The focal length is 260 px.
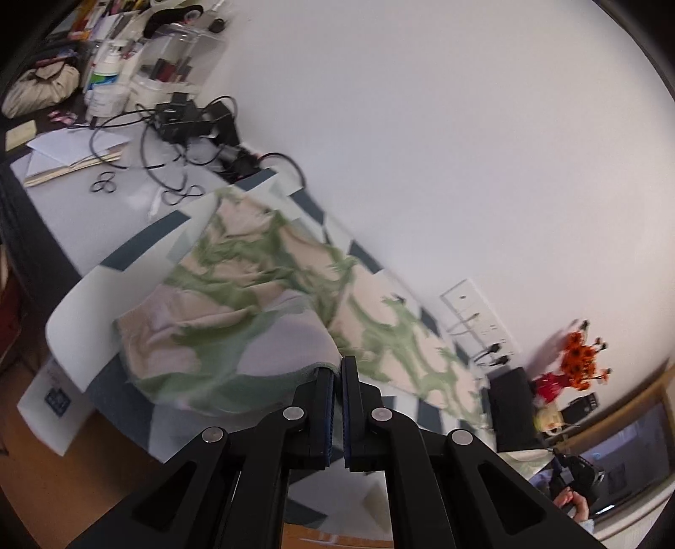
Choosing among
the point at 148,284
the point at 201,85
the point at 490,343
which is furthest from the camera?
the point at 490,343

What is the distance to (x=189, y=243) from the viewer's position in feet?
0.942

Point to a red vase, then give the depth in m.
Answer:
[550, 386], 0.592 m

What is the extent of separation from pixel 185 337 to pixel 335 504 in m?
0.253

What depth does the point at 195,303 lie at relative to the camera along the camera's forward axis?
25.0 centimetres

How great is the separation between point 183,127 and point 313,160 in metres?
0.300

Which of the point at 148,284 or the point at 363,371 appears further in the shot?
the point at 363,371

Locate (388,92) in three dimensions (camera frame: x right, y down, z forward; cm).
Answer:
(10.4, -40.8, 41.6)

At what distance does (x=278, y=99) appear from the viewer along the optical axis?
0.464 metres

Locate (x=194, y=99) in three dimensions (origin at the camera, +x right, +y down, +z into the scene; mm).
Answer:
(-377, -499, 466)

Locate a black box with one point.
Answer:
[515, 406]

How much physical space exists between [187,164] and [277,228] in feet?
0.663

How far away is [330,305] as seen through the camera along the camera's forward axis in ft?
1.368

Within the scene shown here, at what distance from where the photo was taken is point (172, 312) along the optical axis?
228 millimetres

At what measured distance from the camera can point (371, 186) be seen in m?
0.544

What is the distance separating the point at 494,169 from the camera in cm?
44.8

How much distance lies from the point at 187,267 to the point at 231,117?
374 mm

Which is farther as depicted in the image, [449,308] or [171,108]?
[449,308]

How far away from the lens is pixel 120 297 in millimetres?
199
